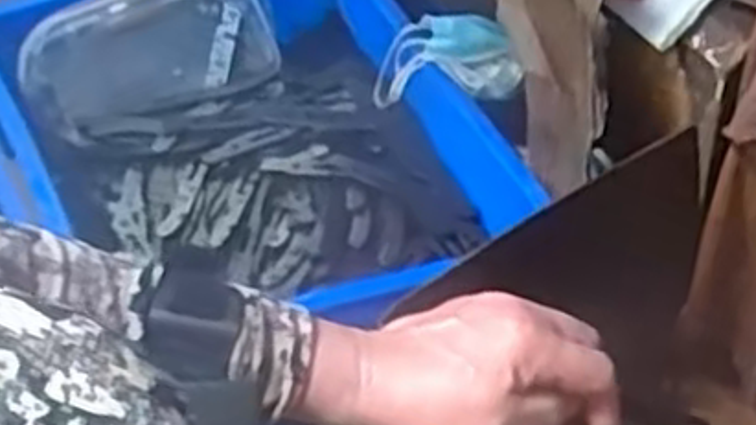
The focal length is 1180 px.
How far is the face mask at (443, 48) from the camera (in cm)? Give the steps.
Endpoints: (376, 76), (523, 73)
Real span ≈ 10.7 cm
Span in pixels = √((523 − 376)² + (76 − 73)²) = 147 px
Distance from the camera = focal length × real span ÷ span in pixels = 1180 × 10.7 ÷ 147 = 85.9 cm
